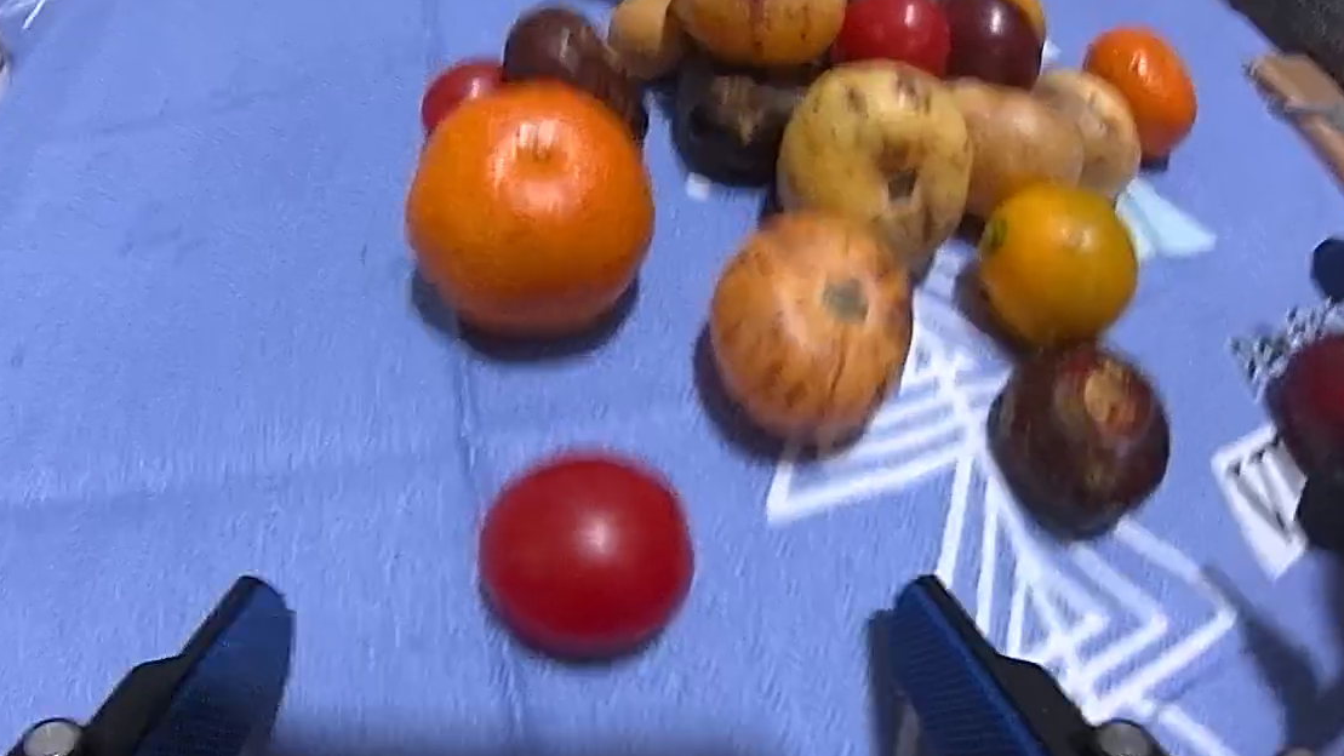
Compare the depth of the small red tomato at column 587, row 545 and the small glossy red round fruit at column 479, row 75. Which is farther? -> Probably the small glossy red round fruit.
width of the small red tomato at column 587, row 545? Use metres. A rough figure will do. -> Somewhere near 0.03 m.
